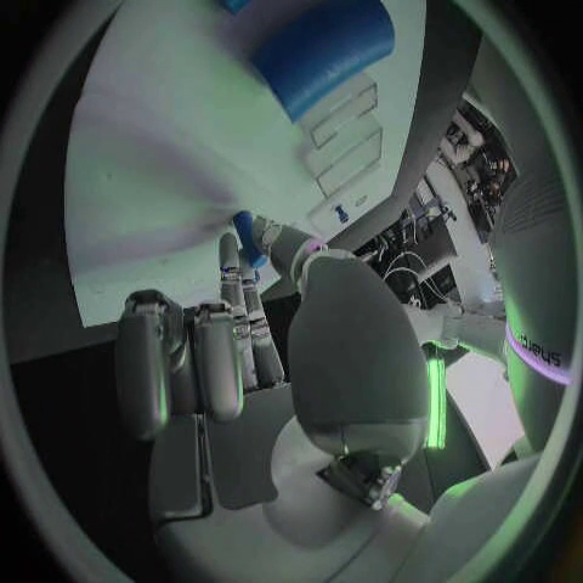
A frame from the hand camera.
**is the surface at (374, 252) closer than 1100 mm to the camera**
No

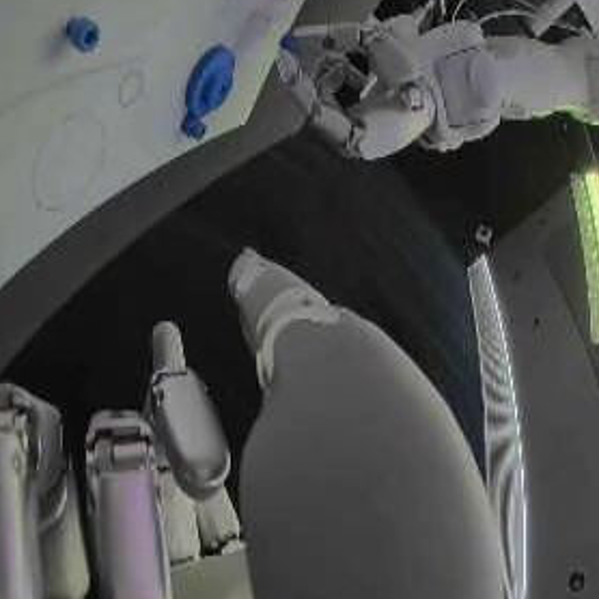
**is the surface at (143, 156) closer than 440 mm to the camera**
Yes

